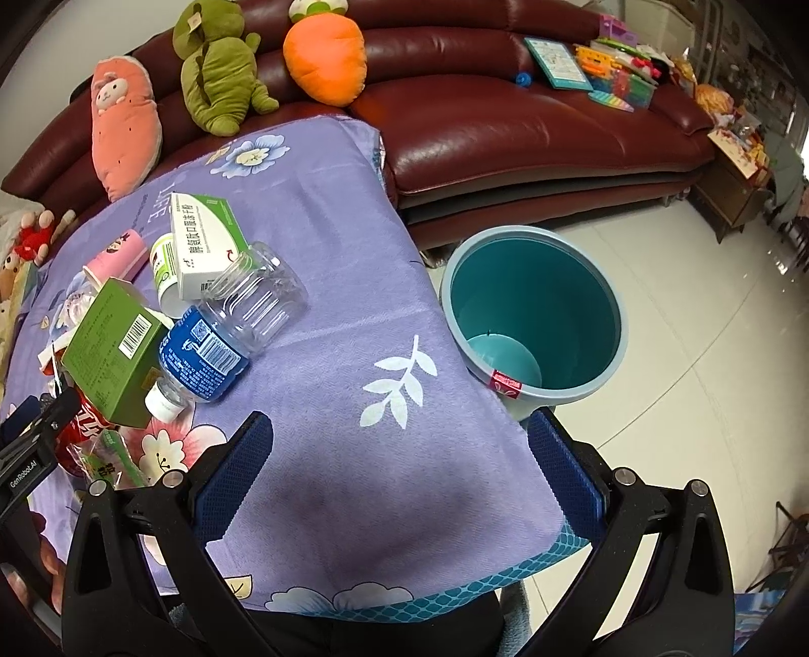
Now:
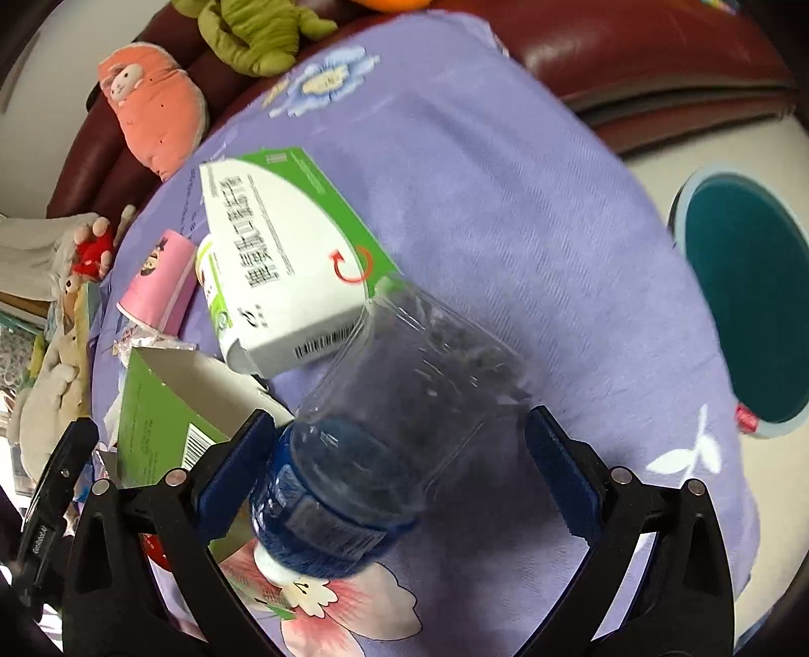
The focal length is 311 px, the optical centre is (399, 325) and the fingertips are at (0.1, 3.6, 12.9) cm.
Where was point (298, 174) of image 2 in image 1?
[221, 212]
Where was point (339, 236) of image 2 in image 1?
[233, 244]
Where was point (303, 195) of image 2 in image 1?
[221, 223]
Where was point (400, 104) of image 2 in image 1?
[287, 184]
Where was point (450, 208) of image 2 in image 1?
[291, 243]
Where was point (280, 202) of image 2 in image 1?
[209, 223]
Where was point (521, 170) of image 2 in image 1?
[332, 224]
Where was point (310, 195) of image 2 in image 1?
[224, 224]
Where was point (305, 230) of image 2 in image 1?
[218, 238]
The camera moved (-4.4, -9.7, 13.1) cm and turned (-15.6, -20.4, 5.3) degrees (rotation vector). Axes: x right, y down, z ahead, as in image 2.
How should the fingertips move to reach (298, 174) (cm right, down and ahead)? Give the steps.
Match in image 1: (221, 212)
Lens distortion: too large to triangulate
Depth ≈ 15.9 cm
Right of the camera ≈ -5.9 cm
Down from the camera ≈ -8.8 cm
From the fingertips = (right, down, depth) - fingertips = (-5.9, -8.8, 15.9) - (0.1, 3.6, 12.9) = (-6.0, -12.4, 3.0) cm
Would closing now pinch that exact spot? no
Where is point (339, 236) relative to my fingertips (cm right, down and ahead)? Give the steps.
Match in image 1: (233, 244)
Lens distortion: too large to triangulate
Depth ≈ 13.7 cm
Right of the camera ≈ -2.8 cm
Down from the camera ≈ -4.1 cm
From the fingertips = (right, down, depth) - fingertips = (-2.8, -4.1, 13.7) - (0.1, 3.6, 12.9) = (-2.9, -7.7, 0.8) cm
Would closing now pinch that exact spot? no
